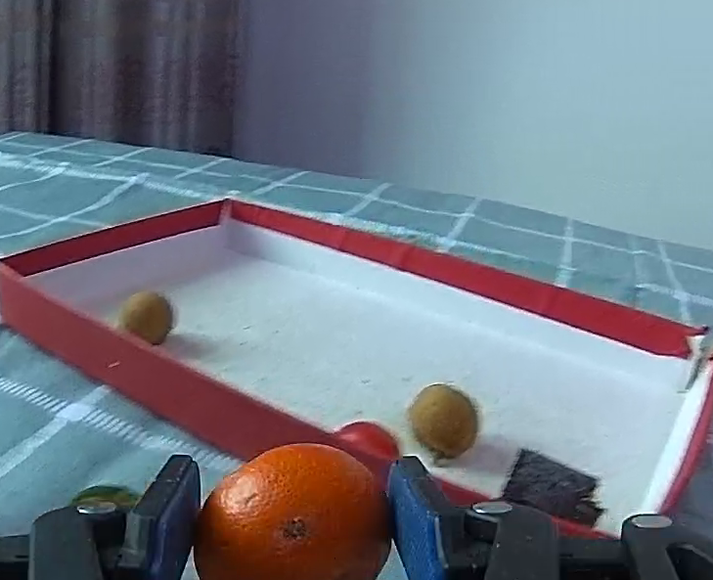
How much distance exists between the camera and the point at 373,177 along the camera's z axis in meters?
1.356

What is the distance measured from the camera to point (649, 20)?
1021mm

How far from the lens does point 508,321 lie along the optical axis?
0.396 metres

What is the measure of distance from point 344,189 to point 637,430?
426 mm

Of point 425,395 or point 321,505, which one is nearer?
point 321,505

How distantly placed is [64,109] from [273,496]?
116.6 cm

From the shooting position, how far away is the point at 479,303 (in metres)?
0.404

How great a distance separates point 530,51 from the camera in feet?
3.746

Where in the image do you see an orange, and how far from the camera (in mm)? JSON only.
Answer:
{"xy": [294, 537], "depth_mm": 121}

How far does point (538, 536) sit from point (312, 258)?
0.375 m

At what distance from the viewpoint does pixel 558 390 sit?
346mm

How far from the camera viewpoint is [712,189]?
1035mm

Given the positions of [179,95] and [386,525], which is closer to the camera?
[386,525]

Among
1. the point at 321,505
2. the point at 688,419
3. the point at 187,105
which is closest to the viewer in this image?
the point at 321,505

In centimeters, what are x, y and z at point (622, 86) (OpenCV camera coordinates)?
(42.5, -32.0, 107.6)

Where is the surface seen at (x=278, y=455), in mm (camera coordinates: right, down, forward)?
(-14, 31, 133)

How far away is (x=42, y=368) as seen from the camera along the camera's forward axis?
31.6cm

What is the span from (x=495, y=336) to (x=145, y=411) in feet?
0.641
